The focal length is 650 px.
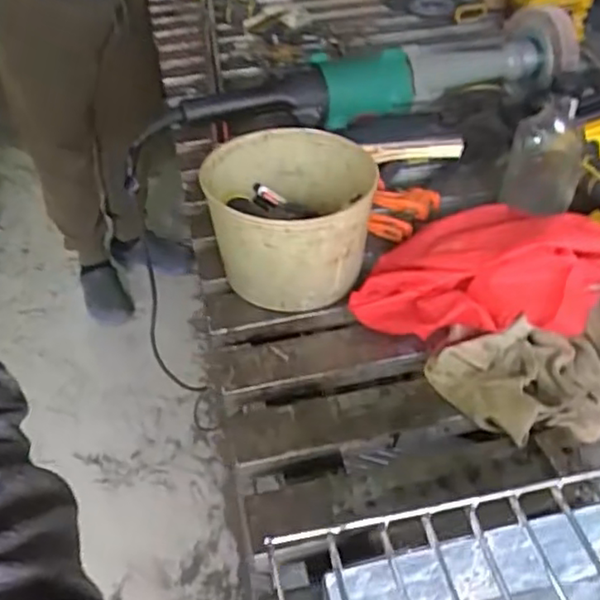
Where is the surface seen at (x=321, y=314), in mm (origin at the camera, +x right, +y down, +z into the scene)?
(21, 14, 633)

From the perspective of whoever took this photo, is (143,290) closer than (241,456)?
No

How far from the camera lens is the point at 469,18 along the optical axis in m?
1.170

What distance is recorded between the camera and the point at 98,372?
1808mm

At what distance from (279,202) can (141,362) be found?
3.929ft

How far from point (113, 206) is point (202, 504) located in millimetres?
934

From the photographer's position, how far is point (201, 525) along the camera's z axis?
141.5 centimetres

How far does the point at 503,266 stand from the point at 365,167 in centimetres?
17.1

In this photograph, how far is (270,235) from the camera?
0.546 meters

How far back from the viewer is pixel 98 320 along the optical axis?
1875mm

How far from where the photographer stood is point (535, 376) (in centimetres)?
52.1

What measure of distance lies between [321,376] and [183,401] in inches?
45.35

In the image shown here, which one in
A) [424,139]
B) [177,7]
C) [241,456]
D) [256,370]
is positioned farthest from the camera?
[177,7]

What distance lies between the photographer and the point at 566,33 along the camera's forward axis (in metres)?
0.861

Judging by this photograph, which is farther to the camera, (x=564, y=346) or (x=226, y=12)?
(x=226, y=12)

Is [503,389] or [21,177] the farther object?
[21,177]

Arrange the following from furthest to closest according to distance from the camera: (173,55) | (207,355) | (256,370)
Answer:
(207,355)
(173,55)
(256,370)

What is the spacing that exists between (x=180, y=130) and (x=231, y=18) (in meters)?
0.419

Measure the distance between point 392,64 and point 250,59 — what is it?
36.5cm

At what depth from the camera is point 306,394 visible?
1.909 ft

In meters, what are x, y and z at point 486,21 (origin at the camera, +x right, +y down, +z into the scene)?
(0.333, -0.499, 1.154)

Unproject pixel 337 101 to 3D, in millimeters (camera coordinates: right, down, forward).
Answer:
(46, -246, 798)

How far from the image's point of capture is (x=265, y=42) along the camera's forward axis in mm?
1089
